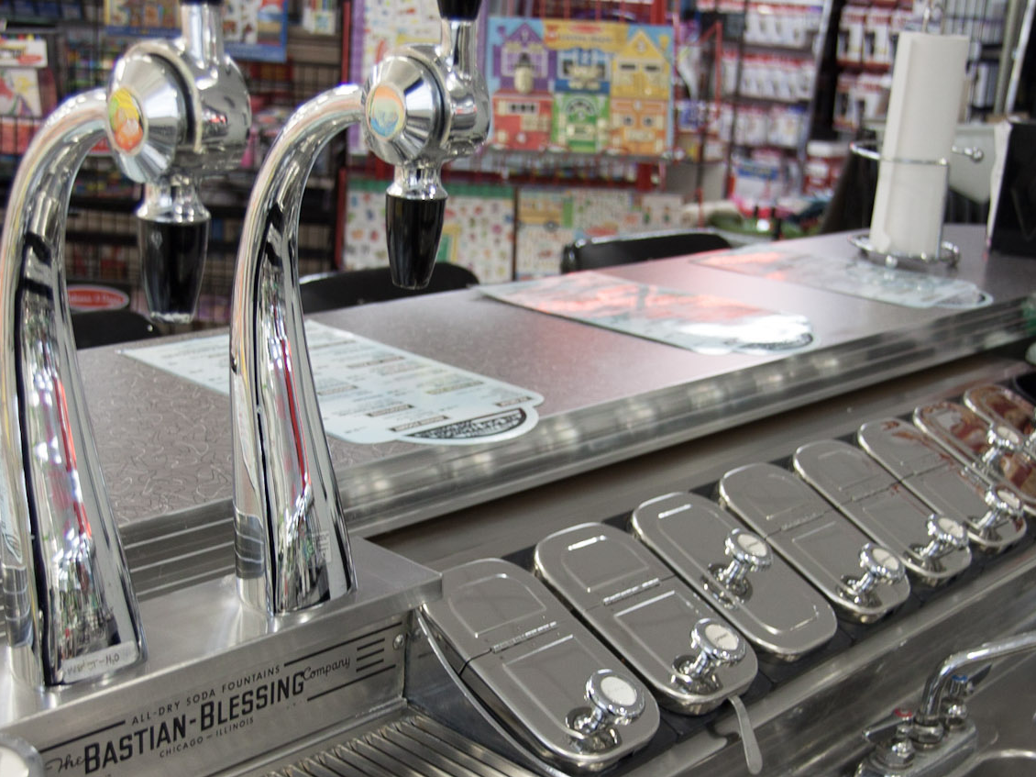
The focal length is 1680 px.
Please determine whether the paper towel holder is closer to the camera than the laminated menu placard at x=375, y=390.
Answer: no
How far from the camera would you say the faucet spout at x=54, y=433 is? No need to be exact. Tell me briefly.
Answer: Looks like 1.0 meters.
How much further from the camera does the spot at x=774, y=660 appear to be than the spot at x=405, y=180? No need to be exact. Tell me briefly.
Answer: About 0.3 meters.
